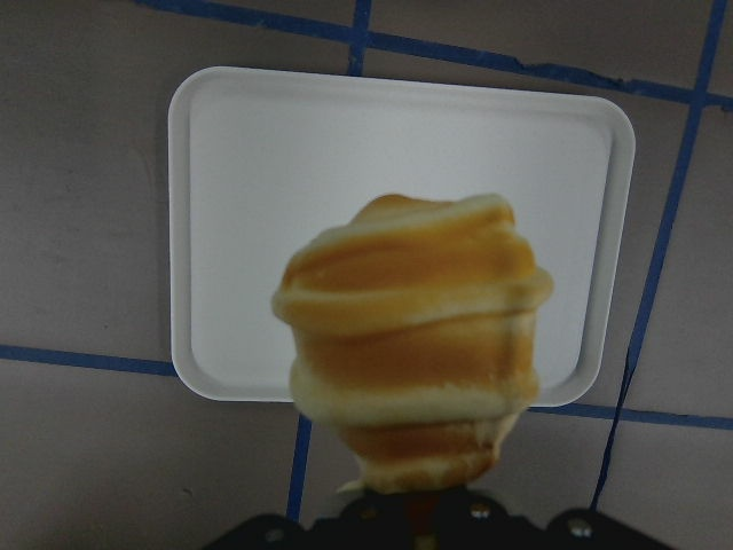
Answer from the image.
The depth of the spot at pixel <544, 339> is 390 millimetres.
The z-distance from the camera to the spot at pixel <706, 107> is 365 millimetres.
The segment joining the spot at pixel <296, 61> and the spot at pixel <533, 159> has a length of 169 millimetres.
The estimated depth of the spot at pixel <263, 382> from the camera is 379 millimetres.
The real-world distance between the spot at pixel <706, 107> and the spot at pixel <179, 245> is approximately 370 millimetres.
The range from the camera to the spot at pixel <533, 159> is 362 millimetres.
